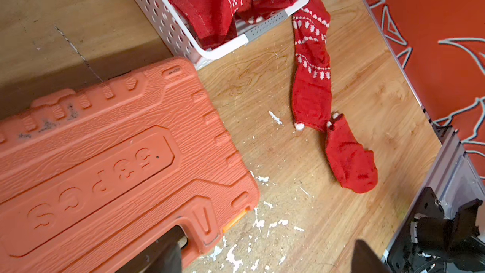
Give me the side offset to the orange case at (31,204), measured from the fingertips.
184 millimeters left.

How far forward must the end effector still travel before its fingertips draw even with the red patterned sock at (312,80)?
359 millimeters.

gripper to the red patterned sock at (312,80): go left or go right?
Right.

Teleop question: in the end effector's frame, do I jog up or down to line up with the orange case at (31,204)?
Down.

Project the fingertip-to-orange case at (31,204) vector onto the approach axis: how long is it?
86 millimeters.

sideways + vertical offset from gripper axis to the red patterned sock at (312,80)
84 millimeters right, then 74 millimeters down.

